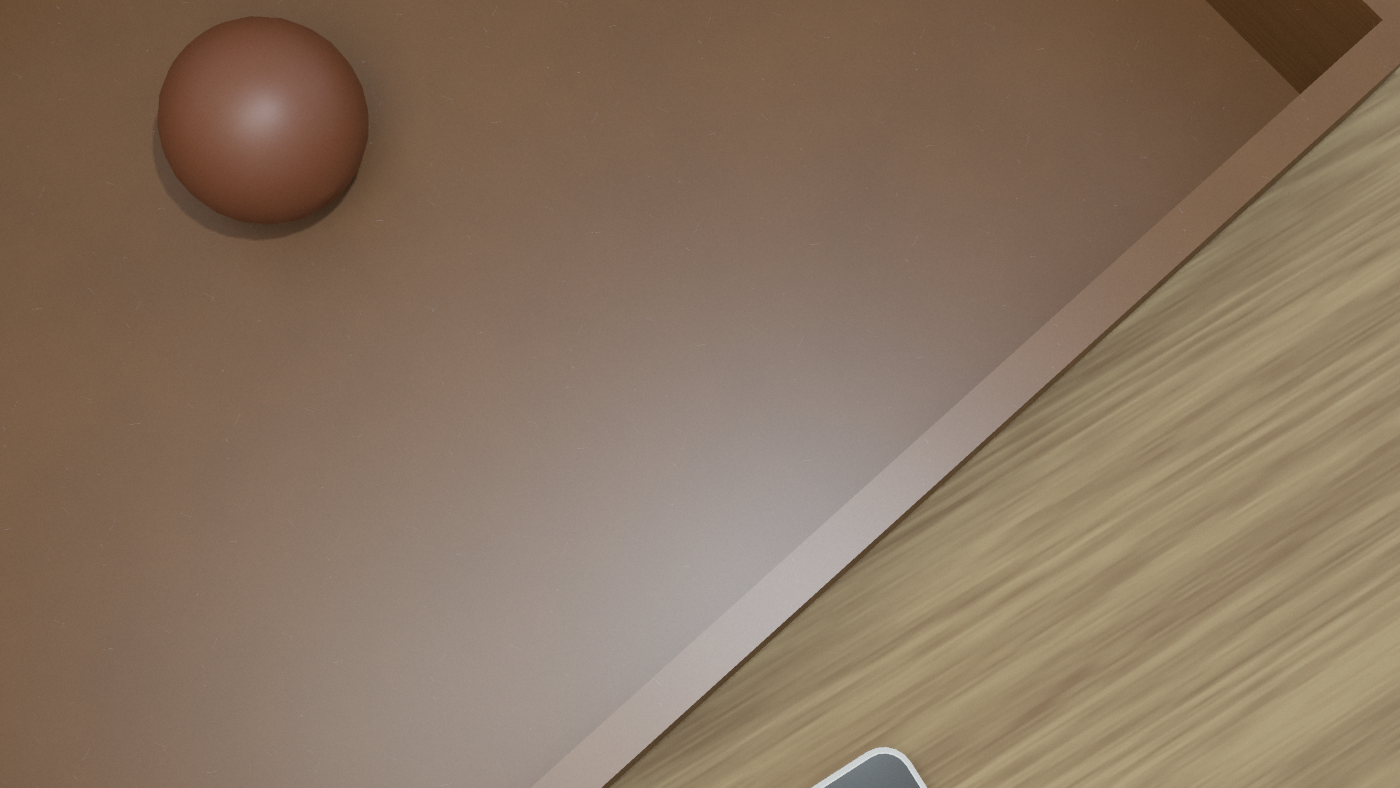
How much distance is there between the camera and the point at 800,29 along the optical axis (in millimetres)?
650

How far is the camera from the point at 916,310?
631mm

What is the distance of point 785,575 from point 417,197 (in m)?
0.195

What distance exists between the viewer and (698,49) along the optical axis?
0.649m

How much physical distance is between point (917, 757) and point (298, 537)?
0.214m

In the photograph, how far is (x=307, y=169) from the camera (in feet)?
1.926

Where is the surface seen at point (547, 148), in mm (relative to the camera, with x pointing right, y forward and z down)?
(-52, 641, -84)

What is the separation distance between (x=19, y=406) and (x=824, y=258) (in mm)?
273

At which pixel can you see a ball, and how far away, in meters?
(263,120), 0.576 meters

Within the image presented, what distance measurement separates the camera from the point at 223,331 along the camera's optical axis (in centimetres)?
62.8

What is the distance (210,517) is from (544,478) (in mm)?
110

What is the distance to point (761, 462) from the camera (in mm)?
621

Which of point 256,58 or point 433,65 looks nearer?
point 256,58

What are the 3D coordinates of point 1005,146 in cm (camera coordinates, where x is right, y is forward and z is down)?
(10.5, 64.2, -8.5)

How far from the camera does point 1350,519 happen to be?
0.621 metres

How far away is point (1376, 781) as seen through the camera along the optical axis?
605 millimetres

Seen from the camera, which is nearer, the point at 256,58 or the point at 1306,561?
the point at 256,58
